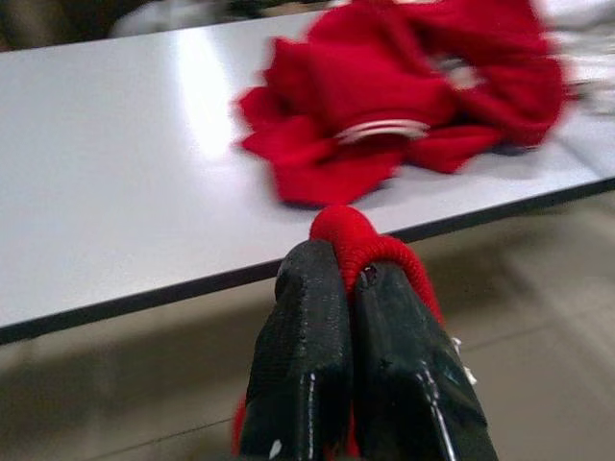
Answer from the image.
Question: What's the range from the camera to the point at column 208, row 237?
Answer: 26.8 cm or so.

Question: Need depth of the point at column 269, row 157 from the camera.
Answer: Somewhere near 30.4 cm.

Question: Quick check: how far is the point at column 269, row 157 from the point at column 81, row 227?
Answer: ~14.8 cm

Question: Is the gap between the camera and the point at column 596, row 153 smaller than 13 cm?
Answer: no

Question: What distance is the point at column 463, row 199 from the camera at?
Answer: Estimated at 28.3 cm.

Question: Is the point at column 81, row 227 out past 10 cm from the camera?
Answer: yes

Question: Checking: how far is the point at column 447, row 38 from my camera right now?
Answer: Looks like 33.8 cm.

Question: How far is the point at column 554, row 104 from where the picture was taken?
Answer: Somewhere near 30.4 cm.

